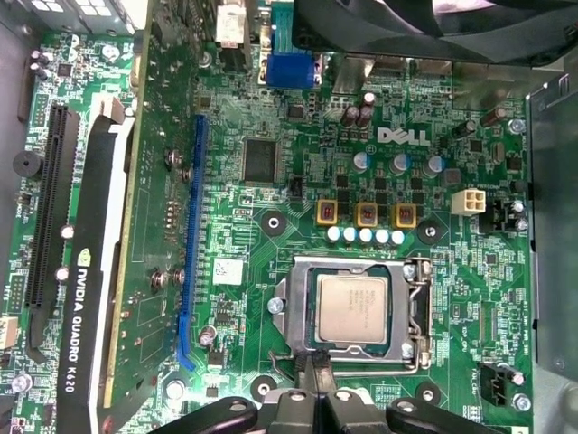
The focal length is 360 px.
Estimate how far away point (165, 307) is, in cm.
13.0
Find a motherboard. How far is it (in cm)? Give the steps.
Pixel: (300, 219)
Endpoints: (15, 217), (527, 217)
Size in the image = 527 - 15 = 512 px
Real size ≈ 24.2 cm
Distance from the camera = focal length × real size / size in the image = 360 × 24.2 / 512 = 17.0 cm
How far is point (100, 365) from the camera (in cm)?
9.1
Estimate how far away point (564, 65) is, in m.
0.168
